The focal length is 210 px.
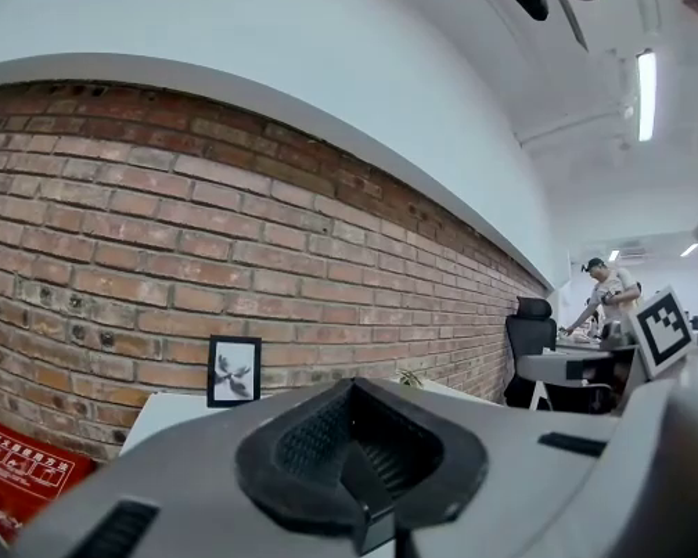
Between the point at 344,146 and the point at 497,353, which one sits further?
the point at 497,353

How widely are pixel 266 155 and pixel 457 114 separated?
930mm

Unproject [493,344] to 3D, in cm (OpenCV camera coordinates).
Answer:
(91.0, 41.7, 114.0)

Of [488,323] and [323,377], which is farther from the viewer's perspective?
[488,323]

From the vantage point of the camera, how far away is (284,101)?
37.1 cm

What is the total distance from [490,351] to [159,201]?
1.620 meters

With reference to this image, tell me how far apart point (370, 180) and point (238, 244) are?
455 millimetres

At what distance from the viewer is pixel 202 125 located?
0.375 meters

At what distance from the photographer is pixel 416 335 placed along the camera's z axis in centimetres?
73.4

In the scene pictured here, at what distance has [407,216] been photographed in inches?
28.78

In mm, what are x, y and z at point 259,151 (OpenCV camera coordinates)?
(-228, -325, 456)

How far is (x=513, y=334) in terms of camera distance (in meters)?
1.189

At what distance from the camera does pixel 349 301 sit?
1.925 feet

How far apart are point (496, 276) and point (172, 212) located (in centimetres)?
155.7

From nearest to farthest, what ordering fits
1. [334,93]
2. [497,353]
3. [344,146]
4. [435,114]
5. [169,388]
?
[169,388]
[334,93]
[344,146]
[435,114]
[497,353]

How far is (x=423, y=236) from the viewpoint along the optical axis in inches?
30.46

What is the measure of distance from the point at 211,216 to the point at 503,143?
186.2 centimetres

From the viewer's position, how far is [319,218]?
21.42 inches

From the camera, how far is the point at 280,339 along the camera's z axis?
47.9cm

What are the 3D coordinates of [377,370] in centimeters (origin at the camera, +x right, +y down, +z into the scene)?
(9.0, 29.1, 63.2)

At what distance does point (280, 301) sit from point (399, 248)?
0.431 meters

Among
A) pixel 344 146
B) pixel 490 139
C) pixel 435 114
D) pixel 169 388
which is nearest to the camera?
pixel 169 388

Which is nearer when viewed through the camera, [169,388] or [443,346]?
[169,388]
